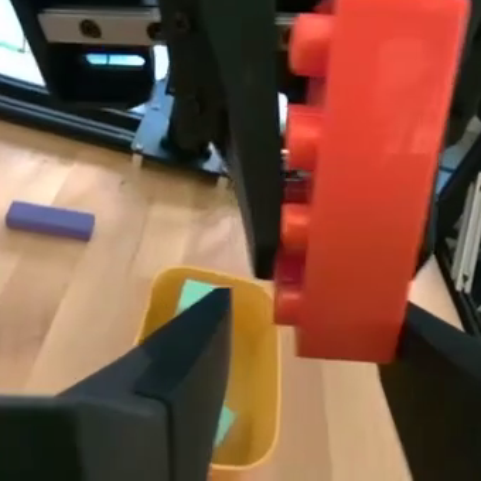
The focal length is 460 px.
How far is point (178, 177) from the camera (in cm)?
56.8
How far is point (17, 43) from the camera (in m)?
2.366
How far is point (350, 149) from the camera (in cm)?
7.7
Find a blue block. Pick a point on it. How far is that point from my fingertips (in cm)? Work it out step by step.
Where the fingertips would meet: pixel (304, 310), depth ≈ 11.0 cm
Blue block: pixel (33, 218), depth ≈ 42.9 cm
Ahead = object depth - fingertip depth = 42.9 - 11.0 = 31.9 cm
Right of the fingertips ≈ -22.6 cm
Down from the fingertips ≈ -3.0 cm
Straight-line distance = sqrt(ahead^2 + right^2 + down^2) = sqrt(31.9^2 + (-22.6)^2 + (-3.0)^2) = 39.2 cm
